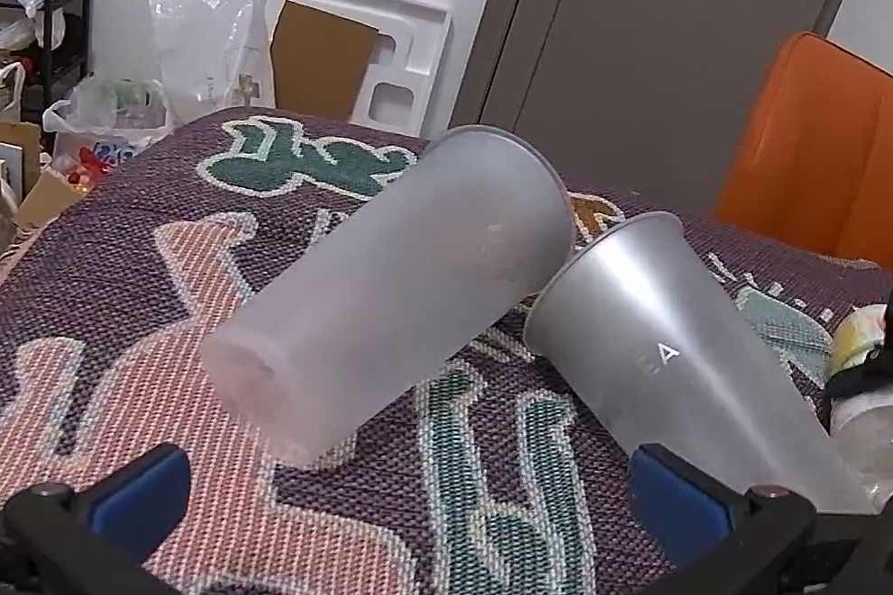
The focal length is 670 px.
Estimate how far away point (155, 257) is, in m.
0.283
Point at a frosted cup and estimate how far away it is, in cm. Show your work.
Position in the image: (392, 292)
Edge pixels: (337, 226), (449, 358)
Size in pixels = √((449 − 337)² + (358 − 226)²) = 173 px
Real size ≈ 6.4 cm
Distance = focal length × real size ÷ size in pixels = 670 × 6.4 ÷ 173 = 24.8 cm
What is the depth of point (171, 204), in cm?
31.5
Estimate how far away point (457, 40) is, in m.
1.504
